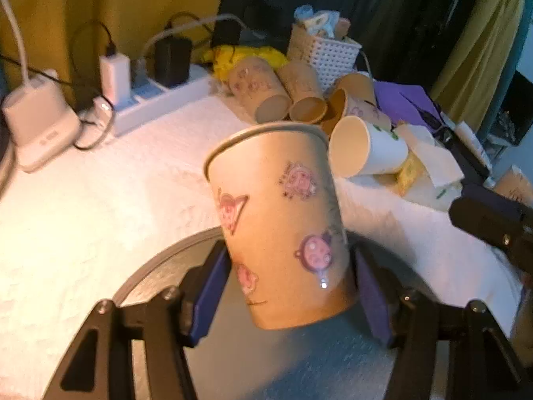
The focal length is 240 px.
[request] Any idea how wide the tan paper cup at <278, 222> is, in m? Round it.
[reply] ~0.05 meters
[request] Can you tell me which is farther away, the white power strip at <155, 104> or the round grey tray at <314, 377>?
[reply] the white power strip
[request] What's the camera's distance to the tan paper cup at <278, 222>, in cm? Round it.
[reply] ~9 centimeters
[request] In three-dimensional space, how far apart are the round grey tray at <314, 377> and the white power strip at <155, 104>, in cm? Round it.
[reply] ~33 centimeters
